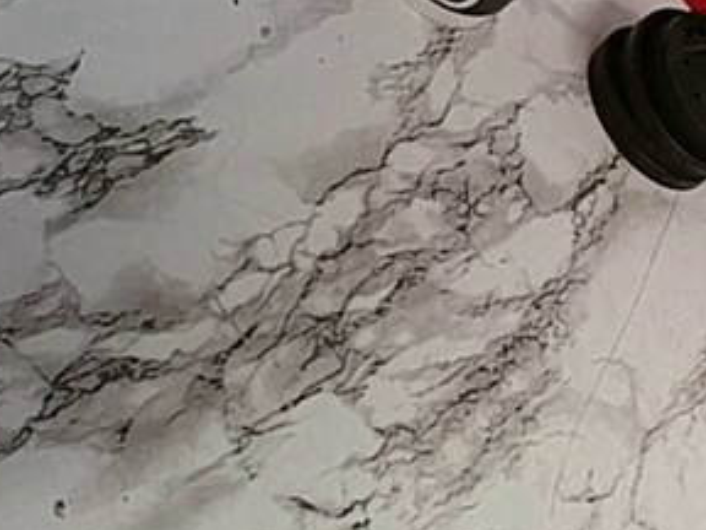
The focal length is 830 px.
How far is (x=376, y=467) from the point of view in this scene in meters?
0.280

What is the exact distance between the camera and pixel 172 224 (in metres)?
0.280

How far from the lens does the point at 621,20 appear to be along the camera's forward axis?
43.2 centimetres

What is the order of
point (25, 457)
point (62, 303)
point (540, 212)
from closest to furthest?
point (25, 457) < point (62, 303) < point (540, 212)

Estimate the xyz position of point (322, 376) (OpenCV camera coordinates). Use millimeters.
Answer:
(-10, 38, 284)

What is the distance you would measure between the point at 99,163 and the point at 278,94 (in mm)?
79

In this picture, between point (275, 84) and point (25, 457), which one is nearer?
point (25, 457)

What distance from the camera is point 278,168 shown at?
30.5cm

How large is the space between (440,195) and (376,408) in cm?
9.4

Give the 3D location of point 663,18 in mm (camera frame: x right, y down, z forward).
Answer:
(154, -117, 375)

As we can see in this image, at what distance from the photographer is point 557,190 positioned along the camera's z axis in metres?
0.362

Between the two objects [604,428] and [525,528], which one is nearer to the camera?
[525,528]

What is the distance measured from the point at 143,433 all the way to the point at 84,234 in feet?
0.226

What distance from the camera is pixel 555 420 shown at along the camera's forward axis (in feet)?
1.043

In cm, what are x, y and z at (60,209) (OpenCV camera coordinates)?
(-9.8, -1.8, 26.4)

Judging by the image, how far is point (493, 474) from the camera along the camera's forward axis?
299 millimetres

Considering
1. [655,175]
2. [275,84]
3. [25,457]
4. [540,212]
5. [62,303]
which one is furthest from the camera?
[655,175]

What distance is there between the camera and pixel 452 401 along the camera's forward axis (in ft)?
0.990

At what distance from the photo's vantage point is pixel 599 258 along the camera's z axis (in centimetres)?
35.8

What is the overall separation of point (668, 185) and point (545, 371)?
135mm

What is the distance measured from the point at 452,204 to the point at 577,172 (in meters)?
0.076

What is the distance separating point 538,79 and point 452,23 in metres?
0.051
